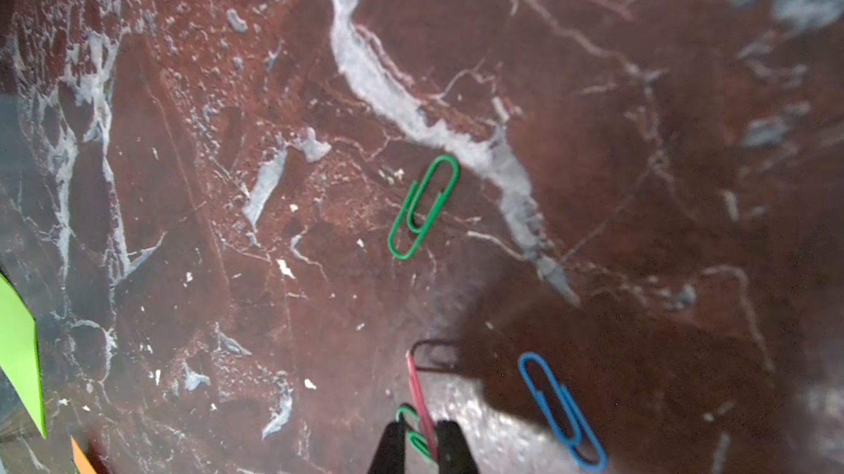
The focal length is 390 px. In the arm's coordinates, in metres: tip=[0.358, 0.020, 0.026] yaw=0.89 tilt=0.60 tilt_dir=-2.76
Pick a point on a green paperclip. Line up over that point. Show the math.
Green paperclip: pixel (423, 206)
Spot straight below the gripper: (451, 403)
Gap right in the image: about -0.008 m
Gap up in the image: about 0.051 m
Image right, in the arm's axes = (cos(yaw), sin(yaw)) = (cos(0.89), sin(0.89)) = (0.629, 0.777)
Image up, in the arm's axes = (-sin(yaw), cos(yaw)) = (-0.777, 0.629)
Move = gap right * image right + gap up * image up = -0.008 * (0.629, 0.777) + 0.051 * (-0.777, 0.629) = (-0.045, 0.026) m
Goal = tip + move = (0.358, 0.020) + (-0.045, 0.026) = (0.313, 0.046) m
Distance to move = sqrt((-0.045)^2 + 0.026^2) = 0.052 m
Lined up before the move (within 0.02 m)? 0.052 >= 0.02, so no
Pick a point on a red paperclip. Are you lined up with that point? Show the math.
Red paperclip: pixel (418, 394)
Spot straight below the gripper: (451, 403)
Gap right in the image: about -0.011 m
Gap up in the image: about -0.001 m
Image right, in the arm's axes = (cos(yaw), sin(yaw)) = (cos(0.89), sin(0.89)) = (0.629, 0.777)
Image up, in the arm's axes = (-sin(yaw), cos(yaw)) = (-0.777, 0.629)
Move = gap right * image right + gap up * image up = -0.011 * (0.629, 0.777) + (-0.001) * (-0.777, 0.629) = (-0.006, -0.009) m
Goal = tip + move = (0.358, 0.020) + (-0.006, -0.009) = (0.352, 0.011) m
Distance to move = sqrt((-0.006)^2 + (-0.009)^2) = 0.011 m
Lined up (within 0.02 m)? 0.011 < 0.02, so yes
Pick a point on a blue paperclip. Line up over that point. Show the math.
Blue paperclip: pixel (561, 413)
Spot straight below the gripper: (451, 403)
Gap right in the image: about 0.028 m
Gap up in the image: about 0.008 m (measured parallel to the ground, though from here the point appears below the landing spot)
Image right, in the arm's axes = (cos(yaw), sin(yaw)) = (cos(0.89), sin(0.89)) = (0.629, 0.777)
Image up, in the arm's axes = (-sin(yaw), cos(yaw)) = (-0.777, 0.629)
Move = gap right * image right + gap up * image up = 0.028 * (0.629, 0.777) + 0.008 * (-0.777, 0.629) = (0.011, 0.027) m
Goal = tip + move = (0.358, 0.020) + (0.011, 0.027) = (0.369, 0.047) m
Distance to move = sqrt(0.011^2 + 0.027^2) = 0.029 m
Lined up before the move (within 0.02 m)? 0.029 >= 0.02, so no
